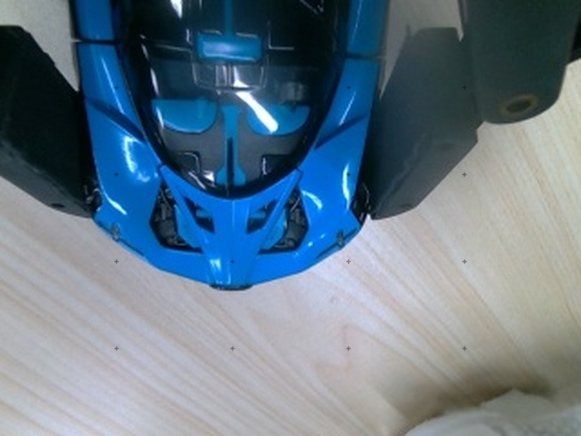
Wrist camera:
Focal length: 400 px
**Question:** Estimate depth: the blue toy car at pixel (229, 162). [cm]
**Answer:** About 7.7 centimetres.

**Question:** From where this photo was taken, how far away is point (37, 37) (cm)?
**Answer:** About 9.5 centimetres.

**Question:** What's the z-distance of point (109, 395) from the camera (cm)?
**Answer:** About 16.3 centimetres.

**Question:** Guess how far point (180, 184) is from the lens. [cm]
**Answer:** About 7.7 centimetres.

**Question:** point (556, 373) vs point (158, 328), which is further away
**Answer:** Point (556, 373).

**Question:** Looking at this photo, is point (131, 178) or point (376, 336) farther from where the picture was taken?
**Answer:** Point (376, 336).

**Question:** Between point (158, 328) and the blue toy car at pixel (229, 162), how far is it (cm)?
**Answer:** About 9.8 centimetres.

